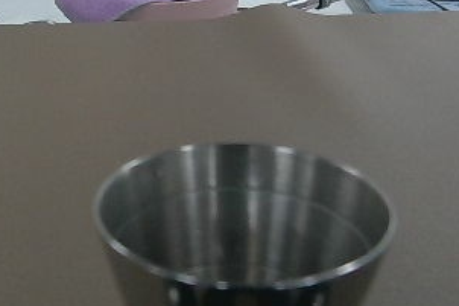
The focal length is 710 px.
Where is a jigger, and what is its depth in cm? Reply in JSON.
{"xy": [243, 250], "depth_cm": 19.2}
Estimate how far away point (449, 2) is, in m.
0.948
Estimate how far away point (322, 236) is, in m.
0.192
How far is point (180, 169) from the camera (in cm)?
20.2
